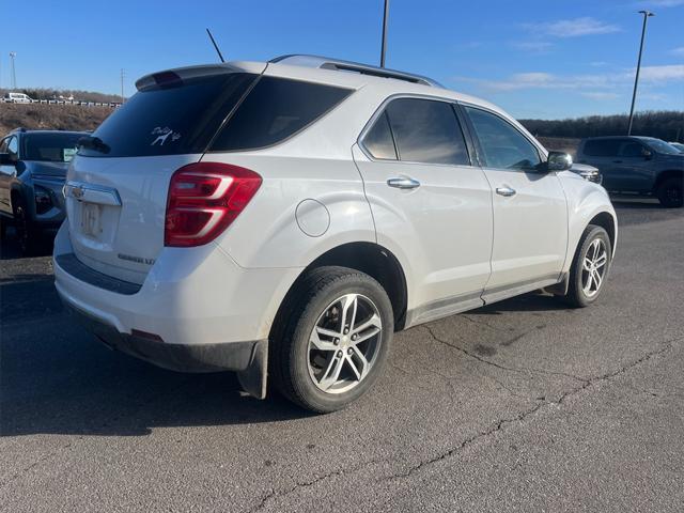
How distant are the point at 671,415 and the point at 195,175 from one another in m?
2.97

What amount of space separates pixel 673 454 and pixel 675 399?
2.47ft

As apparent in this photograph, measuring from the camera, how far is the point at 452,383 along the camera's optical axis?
376cm

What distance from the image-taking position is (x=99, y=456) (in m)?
2.81

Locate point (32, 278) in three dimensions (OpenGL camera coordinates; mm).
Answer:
(-3211, -227, -6027)

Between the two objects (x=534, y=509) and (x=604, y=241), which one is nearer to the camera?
(x=534, y=509)

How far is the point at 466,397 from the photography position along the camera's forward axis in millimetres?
3559

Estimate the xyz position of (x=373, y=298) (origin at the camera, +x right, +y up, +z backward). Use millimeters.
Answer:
(181, -242, -3336)

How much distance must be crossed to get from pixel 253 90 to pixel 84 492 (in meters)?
2.06

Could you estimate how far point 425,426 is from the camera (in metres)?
3.17

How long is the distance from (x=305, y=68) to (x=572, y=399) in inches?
99.9

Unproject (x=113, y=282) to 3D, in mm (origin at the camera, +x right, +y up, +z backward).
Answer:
(-1182, -136, -3008)

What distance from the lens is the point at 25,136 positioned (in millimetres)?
7793

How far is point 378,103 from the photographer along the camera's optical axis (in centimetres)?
353

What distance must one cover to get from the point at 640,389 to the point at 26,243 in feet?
21.9

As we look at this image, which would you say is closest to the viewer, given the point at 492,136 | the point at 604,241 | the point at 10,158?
the point at 492,136

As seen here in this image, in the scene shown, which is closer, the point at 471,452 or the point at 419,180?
the point at 471,452

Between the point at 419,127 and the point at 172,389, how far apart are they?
229 centimetres

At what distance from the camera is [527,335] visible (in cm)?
472

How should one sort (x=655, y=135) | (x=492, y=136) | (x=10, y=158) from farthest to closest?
(x=655, y=135) > (x=10, y=158) > (x=492, y=136)

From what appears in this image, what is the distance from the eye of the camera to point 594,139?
17.4m

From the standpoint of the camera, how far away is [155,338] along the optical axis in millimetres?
2750
